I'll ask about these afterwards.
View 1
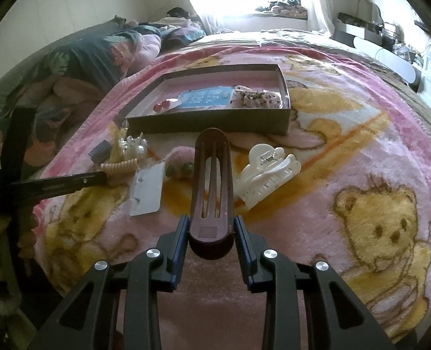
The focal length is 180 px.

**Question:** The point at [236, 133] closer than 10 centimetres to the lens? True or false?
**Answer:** False.

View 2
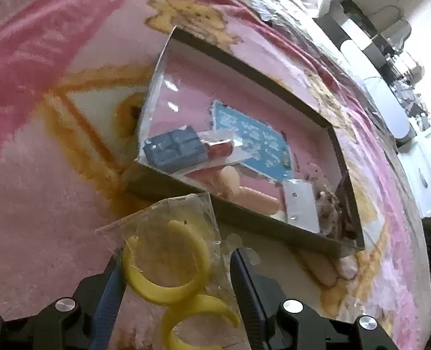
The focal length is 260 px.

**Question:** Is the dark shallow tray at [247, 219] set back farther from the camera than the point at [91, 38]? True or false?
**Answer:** False.

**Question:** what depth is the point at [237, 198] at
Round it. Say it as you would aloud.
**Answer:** Twenty-three centimetres.

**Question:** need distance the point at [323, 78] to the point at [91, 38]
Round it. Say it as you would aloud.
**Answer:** Sixty-four centimetres.

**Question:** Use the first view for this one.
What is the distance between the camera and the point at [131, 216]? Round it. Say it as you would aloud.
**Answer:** Seventeen centimetres.

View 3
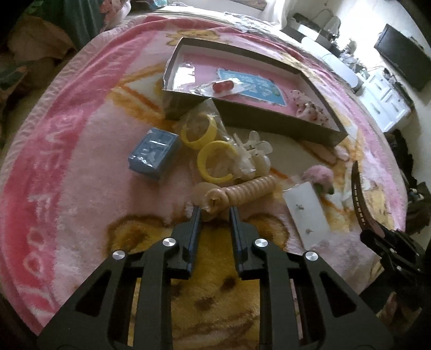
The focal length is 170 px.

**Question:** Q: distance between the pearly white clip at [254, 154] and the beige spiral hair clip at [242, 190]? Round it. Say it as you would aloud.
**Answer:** Four centimetres.

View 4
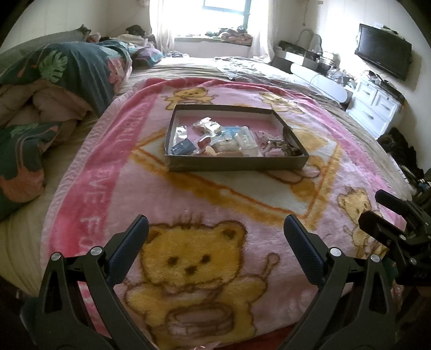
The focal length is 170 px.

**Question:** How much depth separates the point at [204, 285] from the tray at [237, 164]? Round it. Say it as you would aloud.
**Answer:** Fourteen centimetres.

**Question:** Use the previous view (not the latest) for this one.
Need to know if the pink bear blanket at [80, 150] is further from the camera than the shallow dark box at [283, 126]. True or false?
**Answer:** False.

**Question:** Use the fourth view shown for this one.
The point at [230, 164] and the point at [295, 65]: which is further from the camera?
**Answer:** The point at [295, 65].

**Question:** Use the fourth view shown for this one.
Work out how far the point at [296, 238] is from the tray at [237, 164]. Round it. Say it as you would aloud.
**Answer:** Twenty-three centimetres.

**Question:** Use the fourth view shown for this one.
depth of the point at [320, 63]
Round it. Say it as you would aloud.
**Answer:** One hundred sixty-seven centimetres.

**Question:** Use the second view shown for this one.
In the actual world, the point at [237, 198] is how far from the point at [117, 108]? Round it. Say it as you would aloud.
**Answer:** Fourteen centimetres.

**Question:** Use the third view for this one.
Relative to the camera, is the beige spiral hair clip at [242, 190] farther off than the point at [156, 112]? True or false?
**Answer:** False.

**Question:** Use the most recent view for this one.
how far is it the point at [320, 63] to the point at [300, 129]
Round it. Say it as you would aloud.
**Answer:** Two hundred twenty-four centimetres.

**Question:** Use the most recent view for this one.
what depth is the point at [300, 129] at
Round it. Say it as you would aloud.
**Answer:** Forty-nine centimetres.

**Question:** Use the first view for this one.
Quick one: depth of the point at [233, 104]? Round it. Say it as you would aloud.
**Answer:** Twenty-four centimetres.

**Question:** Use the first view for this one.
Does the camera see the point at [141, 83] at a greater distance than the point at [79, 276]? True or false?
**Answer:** True.

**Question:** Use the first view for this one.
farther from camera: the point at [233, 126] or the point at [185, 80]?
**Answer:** The point at [185, 80].

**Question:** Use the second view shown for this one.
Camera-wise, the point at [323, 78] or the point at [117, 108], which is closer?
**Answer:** The point at [117, 108].

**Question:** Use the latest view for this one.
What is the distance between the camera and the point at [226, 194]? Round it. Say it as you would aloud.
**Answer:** Twenty-eight centimetres.

